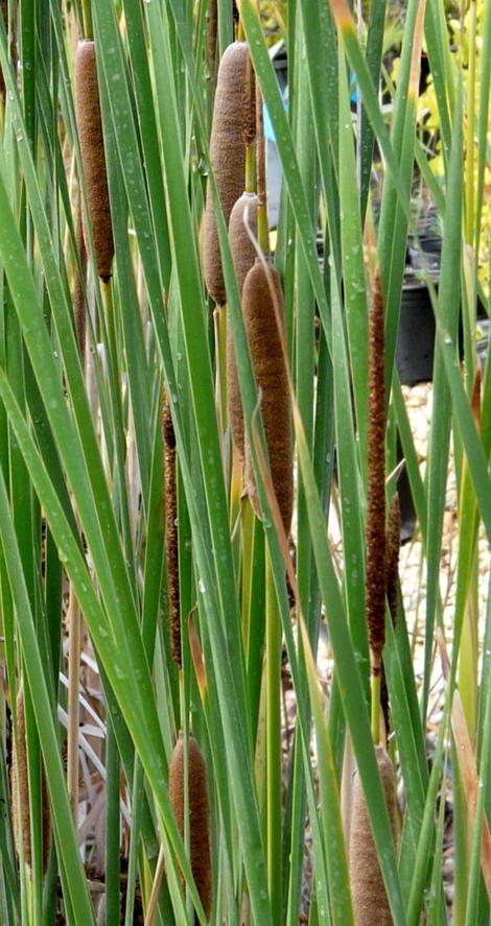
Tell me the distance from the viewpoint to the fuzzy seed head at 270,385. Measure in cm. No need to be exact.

approximately 86 centimeters

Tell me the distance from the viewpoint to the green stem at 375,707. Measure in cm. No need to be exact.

approximately 84 centimeters

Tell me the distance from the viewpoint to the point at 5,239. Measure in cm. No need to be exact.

approximately 88 centimeters

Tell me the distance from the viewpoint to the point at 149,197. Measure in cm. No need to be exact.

approximately 101 centimeters

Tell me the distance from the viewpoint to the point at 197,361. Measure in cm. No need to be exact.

approximately 89 centimeters

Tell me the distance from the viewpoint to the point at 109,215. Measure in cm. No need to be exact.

approximately 107 centimeters

